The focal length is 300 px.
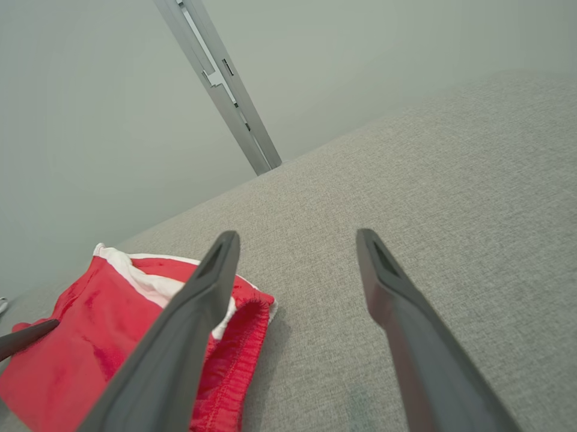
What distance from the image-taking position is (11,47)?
53.8cm

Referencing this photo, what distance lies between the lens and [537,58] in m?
0.680

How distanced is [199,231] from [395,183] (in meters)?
0.226

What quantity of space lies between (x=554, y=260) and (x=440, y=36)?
65.1 cm

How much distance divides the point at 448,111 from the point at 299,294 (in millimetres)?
284

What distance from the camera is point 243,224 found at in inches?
12.75

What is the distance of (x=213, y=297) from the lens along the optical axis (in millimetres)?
81

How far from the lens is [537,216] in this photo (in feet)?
0.611

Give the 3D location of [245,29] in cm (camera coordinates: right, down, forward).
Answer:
(-8.5, -37.2, 58.2)

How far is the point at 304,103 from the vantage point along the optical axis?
26.47 inches

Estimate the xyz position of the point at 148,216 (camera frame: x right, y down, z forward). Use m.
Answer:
(-0.363, 0.001, 0.767)

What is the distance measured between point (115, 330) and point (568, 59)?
1.053 m

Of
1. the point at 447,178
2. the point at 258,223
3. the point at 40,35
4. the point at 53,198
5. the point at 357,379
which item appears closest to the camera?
the point at 357,379

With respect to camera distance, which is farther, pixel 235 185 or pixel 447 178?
pixel 235 185

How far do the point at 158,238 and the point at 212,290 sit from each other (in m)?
0.356

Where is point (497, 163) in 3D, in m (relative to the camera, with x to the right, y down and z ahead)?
(0.170, -0.043, 0.238)

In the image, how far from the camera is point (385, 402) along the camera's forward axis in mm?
148

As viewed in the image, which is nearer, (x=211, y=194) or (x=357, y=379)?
(x=357, y=379)

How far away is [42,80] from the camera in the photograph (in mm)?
575

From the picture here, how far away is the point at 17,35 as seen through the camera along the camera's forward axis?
1.733 ft

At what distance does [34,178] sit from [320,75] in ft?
2.307

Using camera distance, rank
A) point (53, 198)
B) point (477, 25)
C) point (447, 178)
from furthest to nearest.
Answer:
point (53, 198) → point (477, 25) → point (447, 178)

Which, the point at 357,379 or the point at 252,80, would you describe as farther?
the point at 252,80
